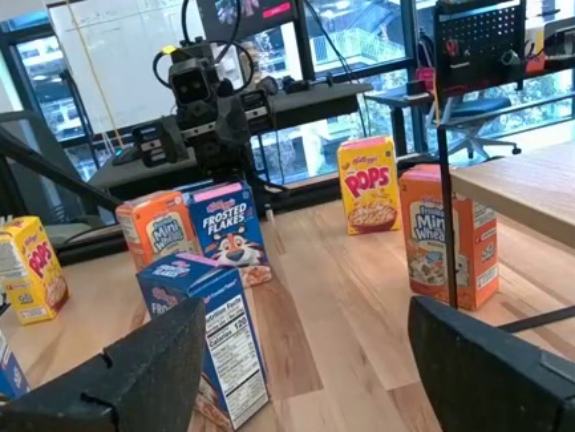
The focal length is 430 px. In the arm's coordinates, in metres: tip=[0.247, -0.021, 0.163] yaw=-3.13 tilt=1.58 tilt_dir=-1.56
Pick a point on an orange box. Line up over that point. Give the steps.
Orange box: pixel (473, 218)
Where the gripper would land: below the image
Error right in the image ≈ 0.143 m
Error up in the image ≈ 0.245 m
Image right, in the arm's axes = (cos(yaw), sin(yaw)) = (cos(-3.13), sin(-3.13)) = (-1.000, -0.012)
Image up, in the arm's axes = (-sin(yaw), cos(yaw)) = (0.012, -1.000)
Move = error right * image right + error up * image up = 0.143 * (-1.000, -0.012) + 0.245 * (0.012, -1.000) = (-0.140, -0.247) m
New position = tip + move = (0.247, -0.021) + (-0.140, -0.247) = (0.107, -0.268) m
Distance to move = sqrt((-0.140)^2 + (-0.247)^2) = 0.284 m
Lined up before moving (within 0.02 m)? 0.284 >= 0.02, so no
